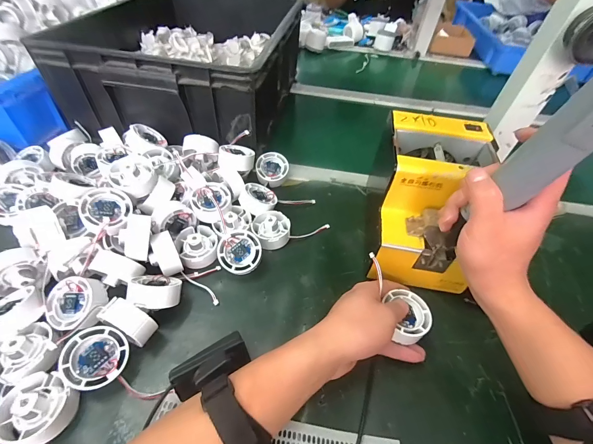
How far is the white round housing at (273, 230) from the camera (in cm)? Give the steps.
Edge pixels: (270, 210), (270, 250)
Actual size ≈ 5.7 cm
Apparent size = 250 − 210 = 40 px
Focal length ≈ 290 px
Depth = focal length × actual size ÷ apparent size = 290 × 5.7 ÷ 40 = 41.3 cm
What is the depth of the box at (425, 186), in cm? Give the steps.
Edge pixels: (447, 117), (424, 288)
Actual size ≈ 22.2 cm
Apparent size = √((447 − 424)² + (288 − 117)²) = 173 px
Depth = focal length × actual size ÷ apparent size = 290 × 22.2 ÷ 173 = 37.2 cm
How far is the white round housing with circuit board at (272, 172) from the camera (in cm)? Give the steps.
Edge pixels: (272, 151), (272, 188)
Actual size ≈ 6.2 cm
Apparent size = 188 − 151 = 37 px
Depth = focal length × actual size ÷ apparent size = 290 × 6.2 ÷ 37 = 48.6 cm
